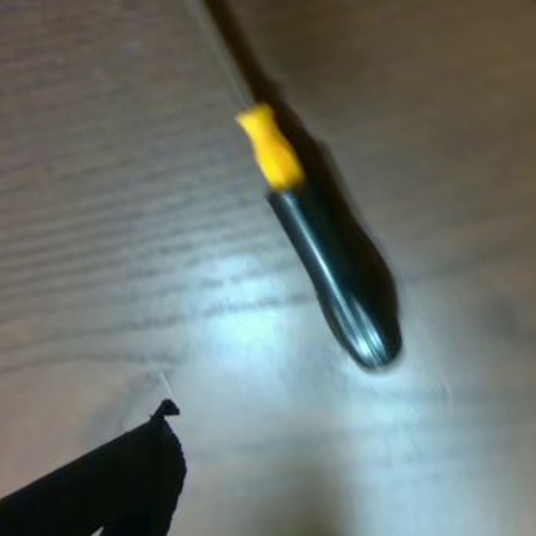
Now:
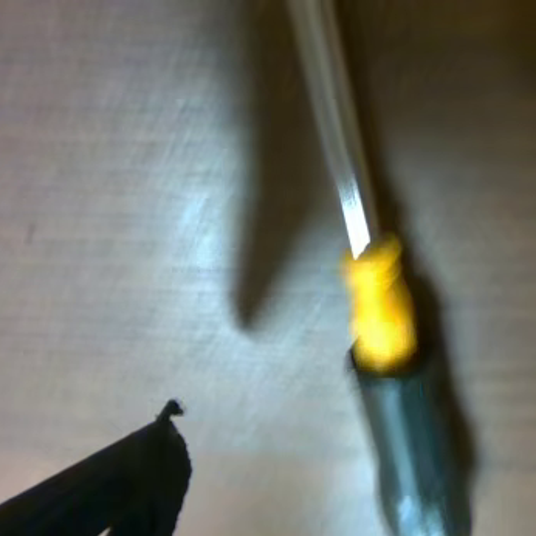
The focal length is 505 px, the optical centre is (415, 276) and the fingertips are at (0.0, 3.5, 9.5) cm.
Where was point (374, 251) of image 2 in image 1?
[252, 109]
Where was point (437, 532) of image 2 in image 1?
[372, 330]
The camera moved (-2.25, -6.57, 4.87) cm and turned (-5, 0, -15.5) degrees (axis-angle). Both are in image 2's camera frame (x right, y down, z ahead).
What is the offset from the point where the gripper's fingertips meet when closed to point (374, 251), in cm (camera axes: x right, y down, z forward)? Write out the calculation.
In image 1: (252, 109)
Lens distortion: small
Without the rotation = (252, 109) rotated by (5, 0, 15.5) degrees = (304, 19)
Disparity in y = 19 - 251 = -232 px
Pixels from centre = 19 - 276 = -257 px
Depth = (focal length * move down - pixels from centre * move ahead) / disparity = (505 * (-6.57) - (-257) * 4.87) / (-232) = (-3317.85 - (-1251.59)) / (-232) = -2066.26 / (-232) = 8.9 cm
Right of the camera = (x - centre x) * depth / focal length = (374 - 415) * 8.9 / 505 = -0.7 cm
Down from the camera = (y - centre y) * depth / focal length = (251 - 276) * 8.9 / 505 = -0.4 cm
From the fingertips = (right, down, depth) - fingertips = (-0.7, -0.4, 8.9) - (0.0, 3.5, 9.5) = (-0.7, -3.9, -0.6) cm
Between the fingers? no
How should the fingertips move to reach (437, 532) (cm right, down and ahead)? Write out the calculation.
In image 1: (372, 330)
Lens distortion: small
Without the rotation = (372, 330) rotated by (5, 0, 15.5) degrees = (365, 273)
Disparity in y = 273 - 532 = -259 px
Pixels from centre = 273 - 276 = -3 px
Depth = (focal length * move down - pixels from centre * move ahead) / disparity = (505 * (-6.57) - (-3) * 4.87) / (-259) = (-3317.85 - (-14.61)) / (-259) = -3303.24 / (-259) = 12.8 cm
Right of the camera = (x - centre x) * depth / focal length = (437 - 415) * 12.8 / 505 = 0.6 cm
Down from the camera = (y - centre y) * depth / focal length = (532 - 276) * 12.8 / 505 = 6.5 cm
From the fingertips = (right, down, depth) - fingertips = (0.6, 6.5, 12.8) - (0.0, 3.5, 9.5) = (0.6, 3.0, 3.3) cm
Between the fingers? no
